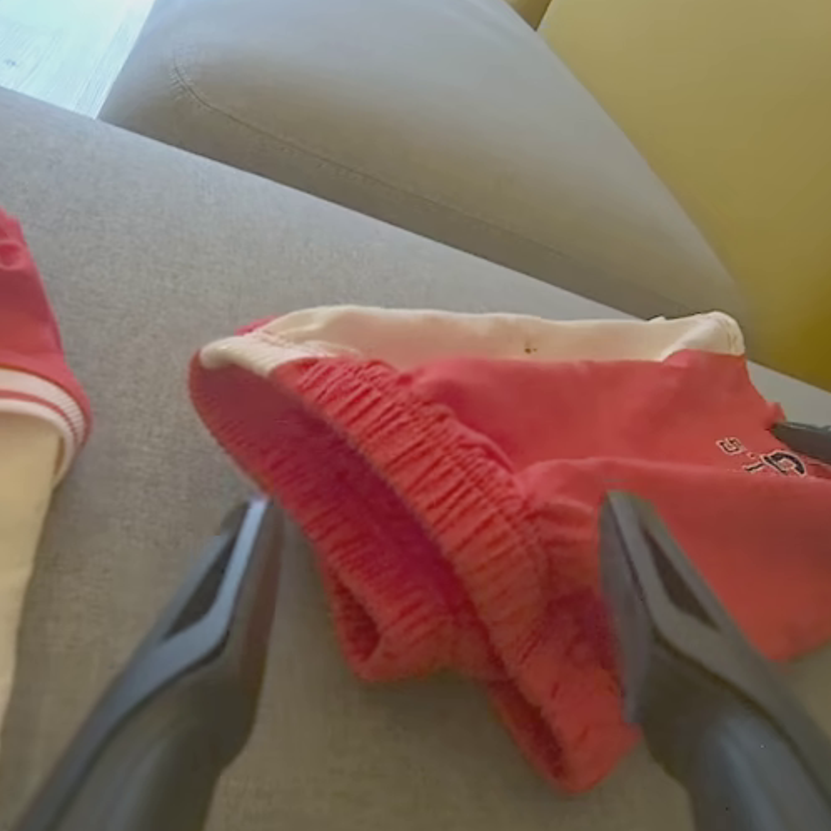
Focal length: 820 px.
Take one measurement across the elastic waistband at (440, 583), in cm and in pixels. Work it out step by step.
Actual size: about 11.4 cm
Endpoints: (304, 358), (563, 787)
Size in the image = sqrt((563 - 304)^2 + (787 - 358)^2) = 501 px
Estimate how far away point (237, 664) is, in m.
0.081
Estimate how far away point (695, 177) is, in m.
0.964
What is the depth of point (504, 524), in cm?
15.9
